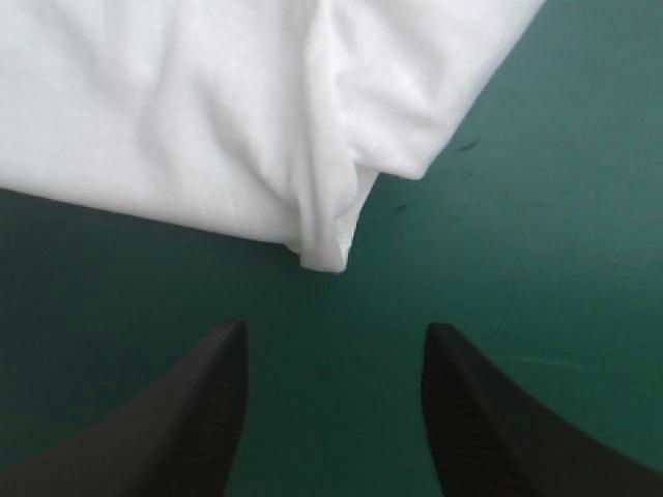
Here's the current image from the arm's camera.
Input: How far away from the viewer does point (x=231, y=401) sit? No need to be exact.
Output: 11 centimeters.
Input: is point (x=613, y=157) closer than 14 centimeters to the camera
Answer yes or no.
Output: No.
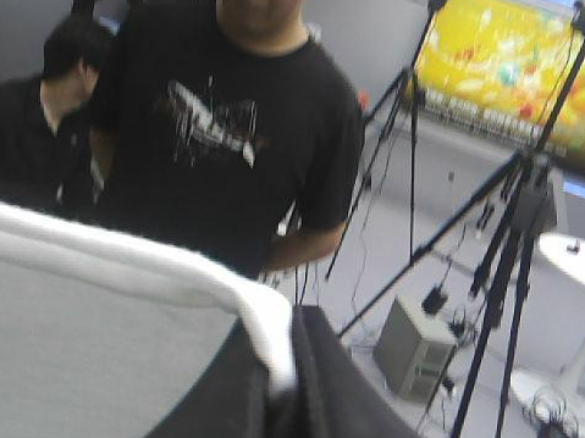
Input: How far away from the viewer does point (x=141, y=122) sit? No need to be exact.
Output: 91 centimeters.
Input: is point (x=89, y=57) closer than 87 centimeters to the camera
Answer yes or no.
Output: No.
